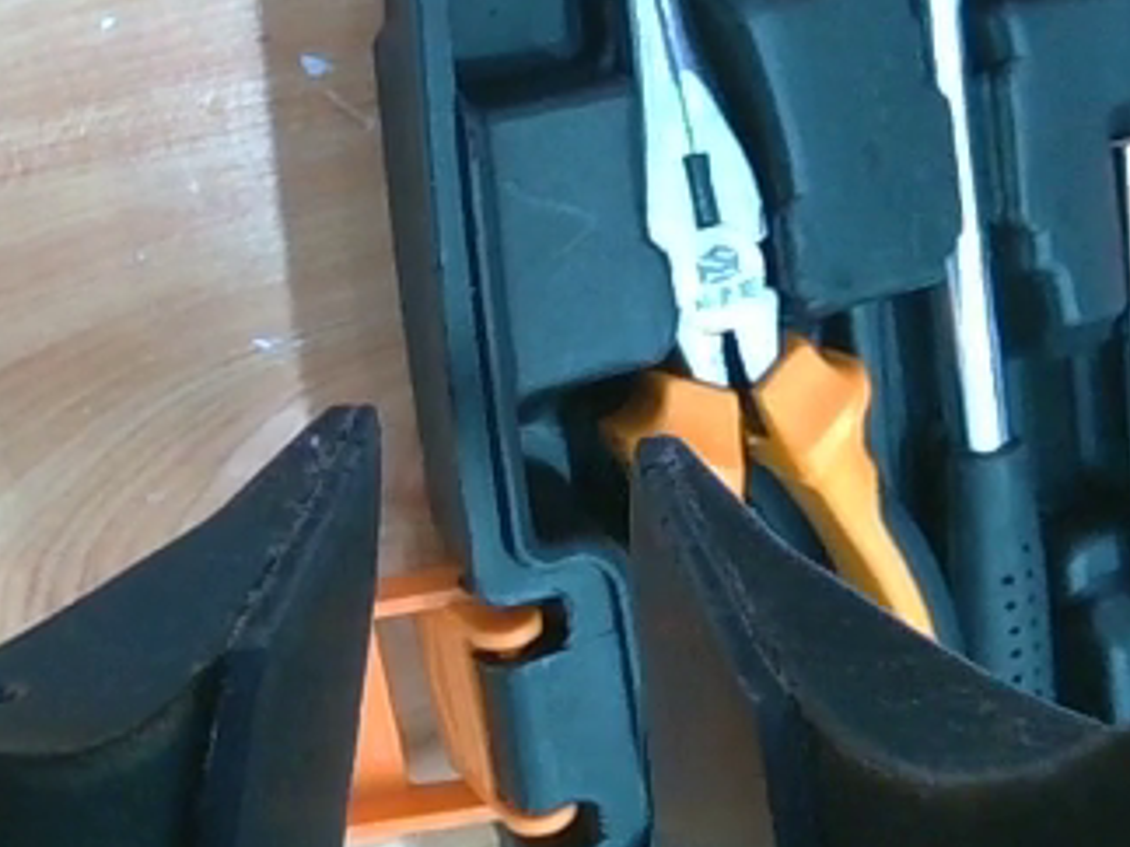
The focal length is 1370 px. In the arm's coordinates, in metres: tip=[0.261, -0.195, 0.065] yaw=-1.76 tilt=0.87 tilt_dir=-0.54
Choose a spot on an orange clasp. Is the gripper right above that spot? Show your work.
Orange clasp: at (418, 708)
Where the gripper would land: (429, 415)
Gap right in the picture ≈ 0.010 m
Gap up in the picture ≈ -0.051 m
Picture right, in the arm's axes = (cos(yaw), sin(yaw)) = (cos(-1.76), sin(-1.76)) = (-0.188, -0.982)
Picture up, in the arm's axes = (-sin(yaw), cos(yaw)) = (0.982, -0.188)
Move = gap right × picture right + gap up × picture up = 0.010 × (-0.188, -0.982) + (-0.051) × (0.982, -0.188) = (-0.052, 0.000) m
Goal = tip + move = (0.261, -0.195) + (-0.052, 0.000) = (0.209, -0.195) m
Distance to move = √((-0.052)² + 0.000²) = 0.052 m
Lined up (within 0.02 m)? 0.052 ≥ 0.02, so no
